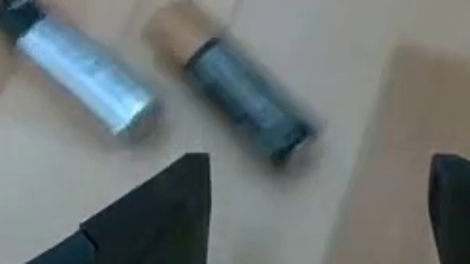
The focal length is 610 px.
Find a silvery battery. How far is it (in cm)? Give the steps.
Pixel: (68, 55)
Endpoints: (60, 82), (97, 41)
Size in the image = sqrt((97 - 60)**2 + (82 - 41)**2) = 55 px
True size ~ 1.3 cm
Distance = focal length * true size / size in the image = 610 * 1.3 / 55 = 14.4 cm
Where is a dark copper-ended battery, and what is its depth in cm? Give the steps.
Pixel: (233, 83)
Endpoints: (209, 101), (249, 61)
Size in the image = sqrt((249 - 209)**2 + (101 - 61)**2) = 57 px
True size ~ 1.3 cm
Distance = focal length * true size / size in the image = 610 * 1.3 / 57 = 13.9 cm
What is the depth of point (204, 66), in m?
0.145
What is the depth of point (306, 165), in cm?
14.5
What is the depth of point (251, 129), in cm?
13.8
